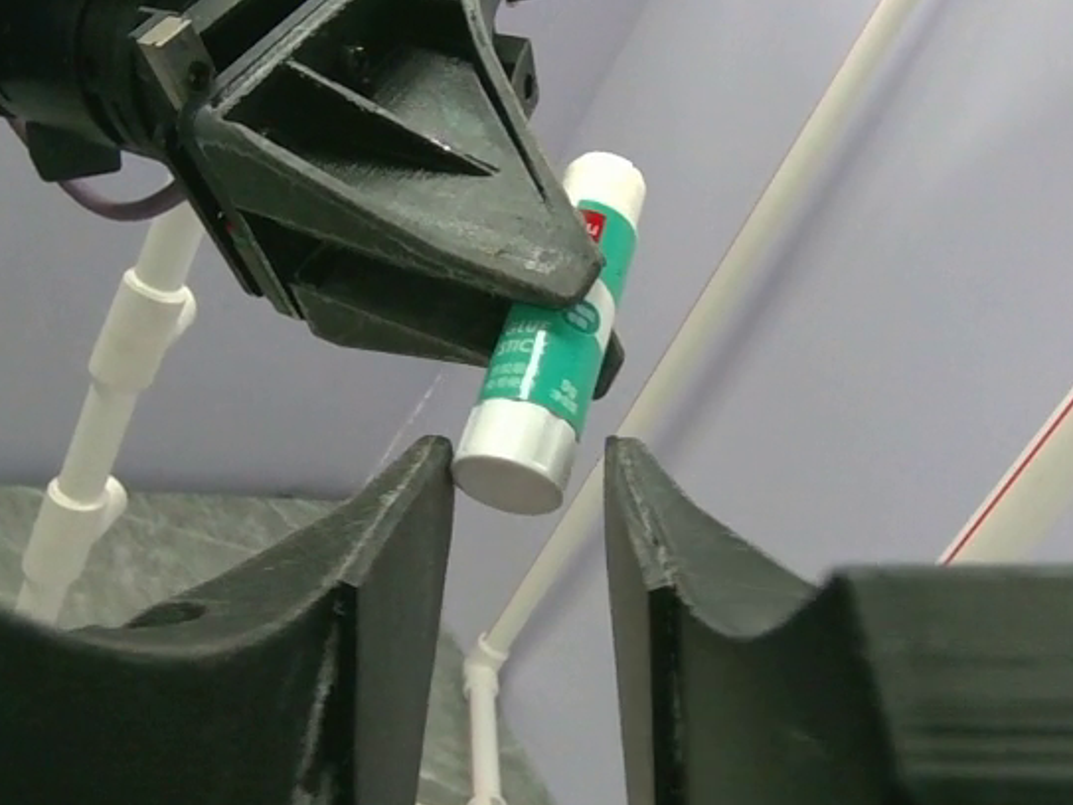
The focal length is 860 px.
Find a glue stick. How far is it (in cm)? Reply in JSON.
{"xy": [514, 455], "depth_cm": 13.7}
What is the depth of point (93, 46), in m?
0.21
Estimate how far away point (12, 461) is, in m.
0.75
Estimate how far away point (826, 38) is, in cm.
72.5
